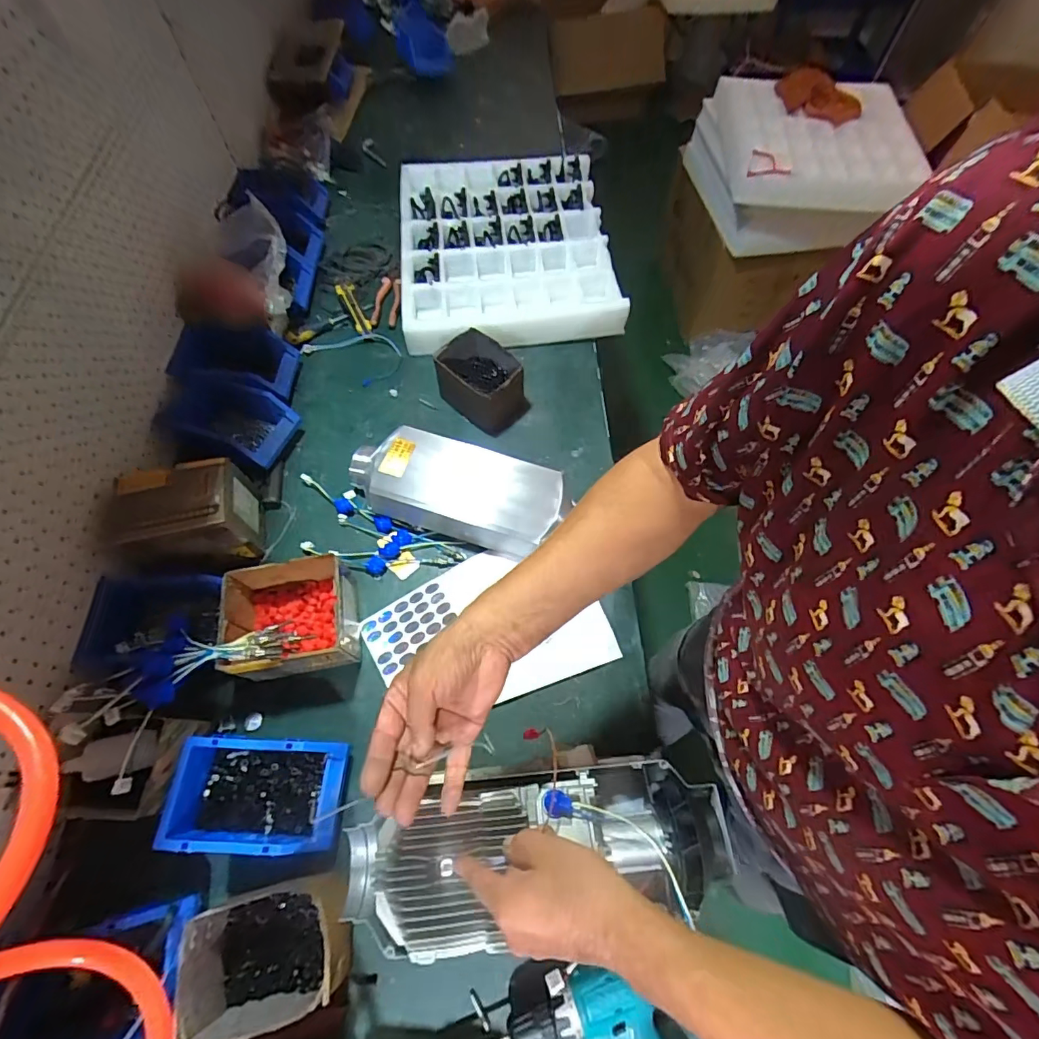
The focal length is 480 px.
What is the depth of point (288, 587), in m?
0.62
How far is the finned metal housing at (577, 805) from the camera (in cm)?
48.1
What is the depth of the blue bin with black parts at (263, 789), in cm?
58.1
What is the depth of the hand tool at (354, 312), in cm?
97.5
